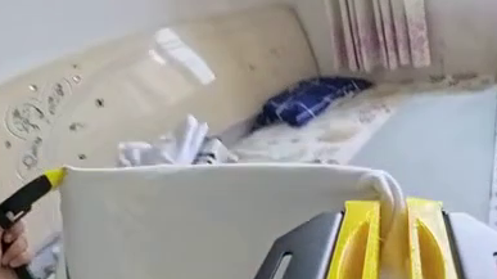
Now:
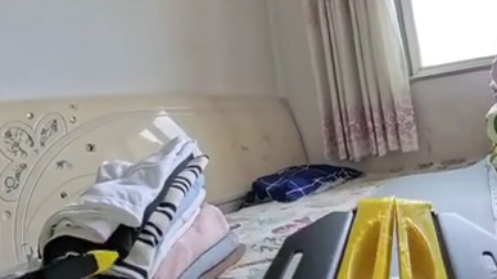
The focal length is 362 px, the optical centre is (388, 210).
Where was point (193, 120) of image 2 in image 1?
[197, 46]
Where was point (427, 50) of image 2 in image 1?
out of view
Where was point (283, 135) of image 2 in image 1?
[291, 46]
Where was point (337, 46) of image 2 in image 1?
out of view
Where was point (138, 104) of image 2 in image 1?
[139, 45]
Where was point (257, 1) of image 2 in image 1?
out of view
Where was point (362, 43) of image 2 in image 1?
out of view
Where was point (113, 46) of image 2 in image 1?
out of view
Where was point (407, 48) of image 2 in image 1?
out of view
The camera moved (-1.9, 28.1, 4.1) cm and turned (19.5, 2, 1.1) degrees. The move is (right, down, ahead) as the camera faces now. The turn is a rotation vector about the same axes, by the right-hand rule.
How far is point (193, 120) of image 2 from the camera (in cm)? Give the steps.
Same point in image 1: (197, 46)
Lens distortion: too large to triangulate
Depth: about 200.3 cm
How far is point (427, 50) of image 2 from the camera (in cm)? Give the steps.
Same point in image 1: out of view, so can't triangulate
Depth: about 272.7 cm
